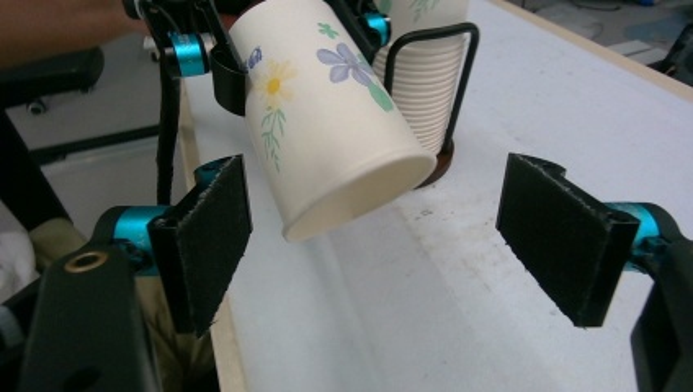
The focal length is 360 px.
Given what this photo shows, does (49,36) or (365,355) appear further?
(49,36)

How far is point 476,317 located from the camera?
0.752 feet

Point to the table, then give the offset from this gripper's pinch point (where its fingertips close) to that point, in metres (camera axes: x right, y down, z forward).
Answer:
[540,98], offset (0.210, -0.115, 0.285)

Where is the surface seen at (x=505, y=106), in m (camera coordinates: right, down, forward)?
(0.175, -0.097, 0.389)

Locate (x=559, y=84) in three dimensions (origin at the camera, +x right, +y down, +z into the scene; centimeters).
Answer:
(25.3, -13.2, 41.7)

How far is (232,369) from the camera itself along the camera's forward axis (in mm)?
213

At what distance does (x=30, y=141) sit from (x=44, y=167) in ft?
0.72

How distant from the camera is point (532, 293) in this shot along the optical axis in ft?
0.78

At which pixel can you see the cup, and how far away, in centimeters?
(327, 105), 11.6 centimeters

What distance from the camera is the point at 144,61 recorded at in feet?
6.25

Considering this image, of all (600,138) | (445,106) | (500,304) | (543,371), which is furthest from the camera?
(600,138)

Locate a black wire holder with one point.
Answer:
[463, 74]

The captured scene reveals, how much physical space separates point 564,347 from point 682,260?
0.602 ft

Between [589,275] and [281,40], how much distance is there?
0.12m

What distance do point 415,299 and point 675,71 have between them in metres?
1.55

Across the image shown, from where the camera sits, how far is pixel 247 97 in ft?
0.43

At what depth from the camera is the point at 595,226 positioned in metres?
0.07

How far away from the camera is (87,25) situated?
0.805 ft

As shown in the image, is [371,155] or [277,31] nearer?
[371,155]

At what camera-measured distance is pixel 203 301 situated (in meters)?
0.08
